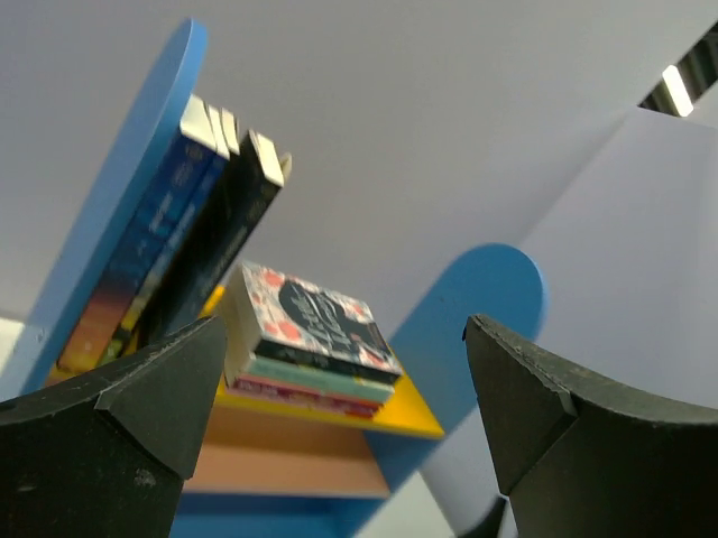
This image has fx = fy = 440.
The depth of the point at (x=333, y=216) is 80.9 centimetres.
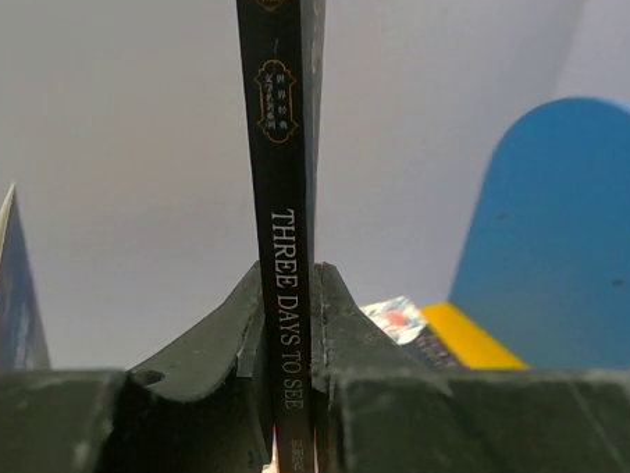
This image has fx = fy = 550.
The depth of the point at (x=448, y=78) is 73.7 centimetres.
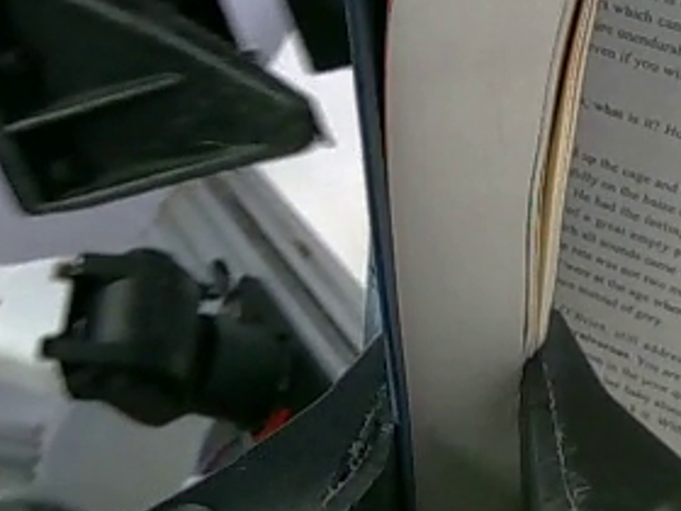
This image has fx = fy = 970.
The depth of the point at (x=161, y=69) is 23.6 centimetres.
